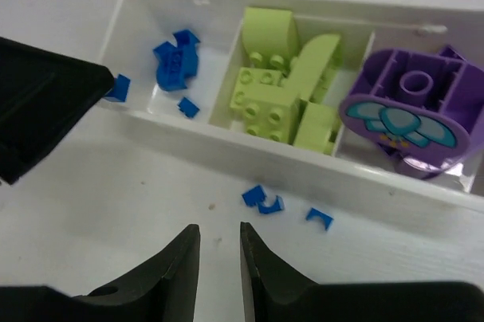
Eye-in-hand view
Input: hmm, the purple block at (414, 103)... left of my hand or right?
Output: right
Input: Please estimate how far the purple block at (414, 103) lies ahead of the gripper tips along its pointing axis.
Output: about 44mm
